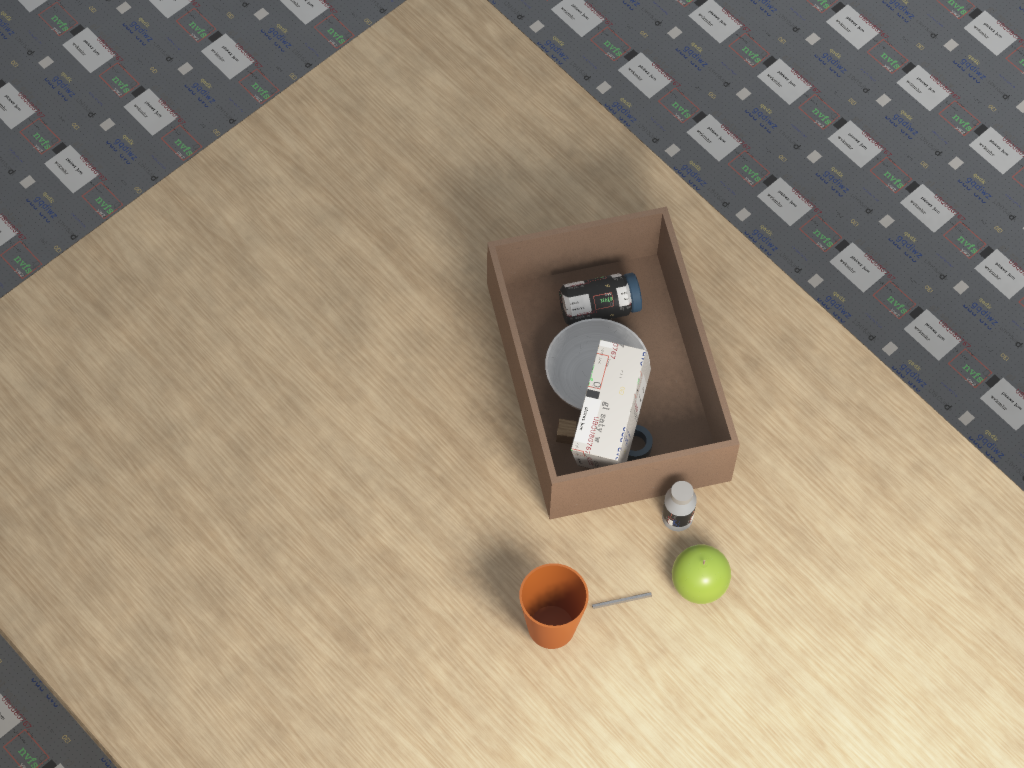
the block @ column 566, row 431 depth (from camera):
3.43 meters.
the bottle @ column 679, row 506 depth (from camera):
3.33 meters.
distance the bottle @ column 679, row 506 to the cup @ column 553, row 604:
0.22 meters.
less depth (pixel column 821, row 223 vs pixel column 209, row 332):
Pixel column 209, row 332.
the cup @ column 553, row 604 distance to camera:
3.34 meters.
